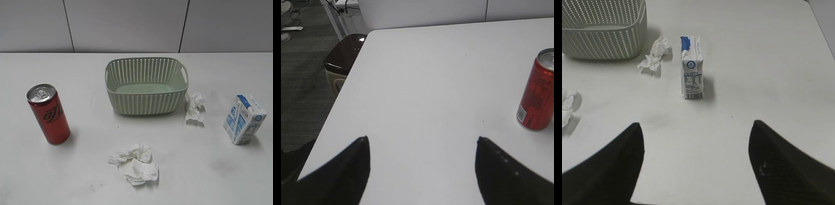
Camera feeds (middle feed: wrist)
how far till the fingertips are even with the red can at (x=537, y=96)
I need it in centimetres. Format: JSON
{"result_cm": 20.3}
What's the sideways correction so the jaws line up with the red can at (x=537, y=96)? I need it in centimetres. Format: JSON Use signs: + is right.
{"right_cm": 17.8}
